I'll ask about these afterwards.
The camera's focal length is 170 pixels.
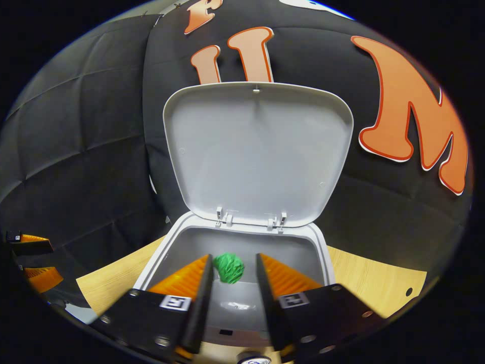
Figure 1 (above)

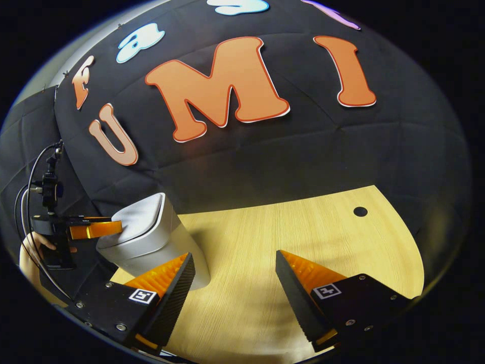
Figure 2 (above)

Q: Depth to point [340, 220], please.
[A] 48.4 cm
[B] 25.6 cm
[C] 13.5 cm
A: [A]
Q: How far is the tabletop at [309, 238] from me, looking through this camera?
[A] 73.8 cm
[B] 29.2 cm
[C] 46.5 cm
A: [C]
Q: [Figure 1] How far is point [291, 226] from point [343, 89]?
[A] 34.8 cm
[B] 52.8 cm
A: [A]
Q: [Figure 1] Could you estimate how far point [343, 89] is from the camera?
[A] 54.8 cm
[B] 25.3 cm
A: [B]
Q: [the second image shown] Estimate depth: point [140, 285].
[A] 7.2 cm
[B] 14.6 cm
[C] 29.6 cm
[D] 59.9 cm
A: [A]
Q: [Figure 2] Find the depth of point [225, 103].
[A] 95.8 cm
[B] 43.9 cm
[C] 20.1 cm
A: [B]
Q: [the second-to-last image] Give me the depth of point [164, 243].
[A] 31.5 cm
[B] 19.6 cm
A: [B]
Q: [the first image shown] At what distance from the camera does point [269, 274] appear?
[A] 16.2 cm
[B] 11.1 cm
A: [B]
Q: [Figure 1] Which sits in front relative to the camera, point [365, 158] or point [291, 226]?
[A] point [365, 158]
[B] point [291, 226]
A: [B]
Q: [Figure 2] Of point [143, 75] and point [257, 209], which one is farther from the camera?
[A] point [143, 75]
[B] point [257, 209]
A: [B]
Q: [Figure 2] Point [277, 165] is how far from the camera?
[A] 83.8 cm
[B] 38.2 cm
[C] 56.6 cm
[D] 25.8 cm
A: [C]
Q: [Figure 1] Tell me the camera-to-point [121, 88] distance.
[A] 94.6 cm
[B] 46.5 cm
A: [B]
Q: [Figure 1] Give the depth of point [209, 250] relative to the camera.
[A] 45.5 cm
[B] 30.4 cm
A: [B]
